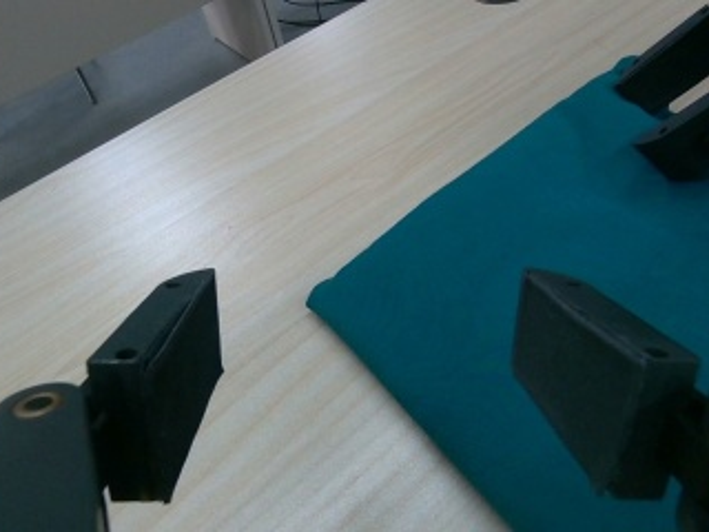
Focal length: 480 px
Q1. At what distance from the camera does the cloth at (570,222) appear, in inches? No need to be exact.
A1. 8 in

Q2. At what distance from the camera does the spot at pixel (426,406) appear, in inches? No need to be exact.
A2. 7 in

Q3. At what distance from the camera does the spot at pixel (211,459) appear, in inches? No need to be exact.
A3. 7 in

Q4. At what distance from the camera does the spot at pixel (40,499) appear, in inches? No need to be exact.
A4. 2 in

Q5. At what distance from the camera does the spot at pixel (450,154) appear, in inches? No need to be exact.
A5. 10 in

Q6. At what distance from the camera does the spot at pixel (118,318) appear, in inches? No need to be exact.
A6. 9 in

